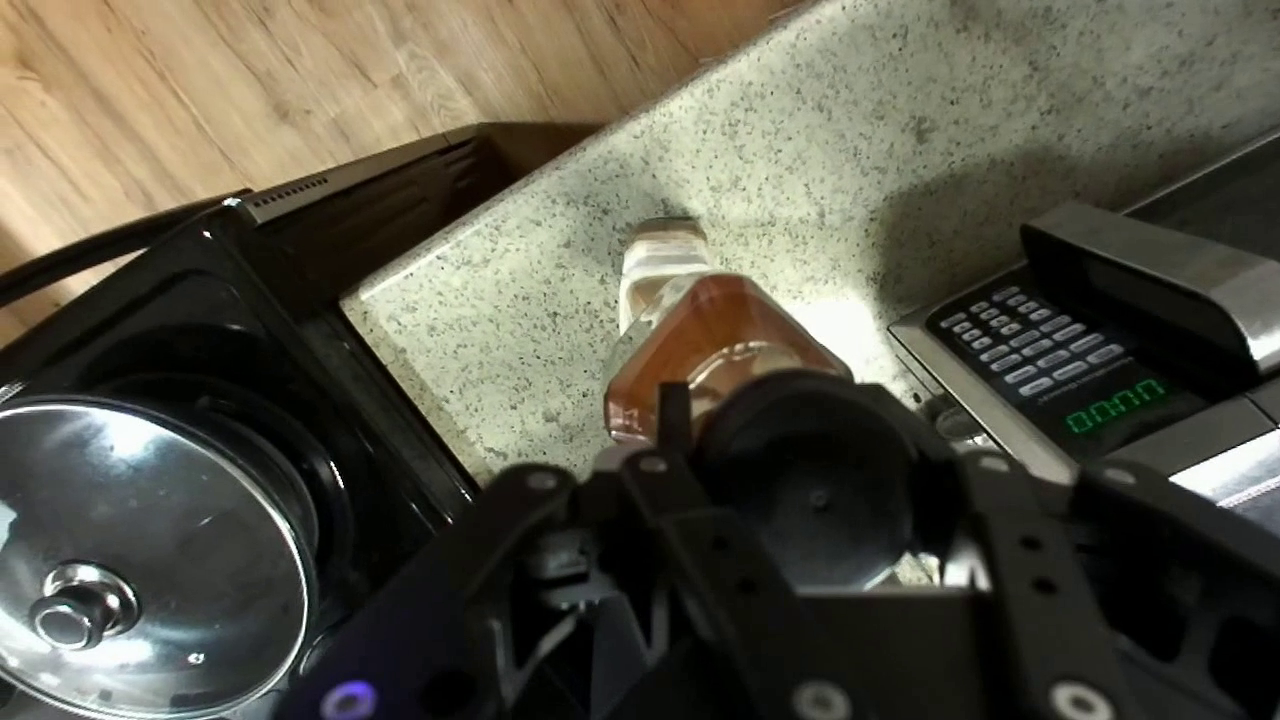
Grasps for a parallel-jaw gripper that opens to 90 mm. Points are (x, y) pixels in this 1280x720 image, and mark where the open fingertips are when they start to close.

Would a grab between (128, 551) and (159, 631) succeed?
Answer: No

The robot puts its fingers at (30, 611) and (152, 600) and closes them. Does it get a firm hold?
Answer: Yes

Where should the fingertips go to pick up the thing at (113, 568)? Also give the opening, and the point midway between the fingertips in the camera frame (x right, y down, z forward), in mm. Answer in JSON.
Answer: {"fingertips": [[23, 589], [161, 594]], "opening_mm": 79, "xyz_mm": [-363, 152, 484]}

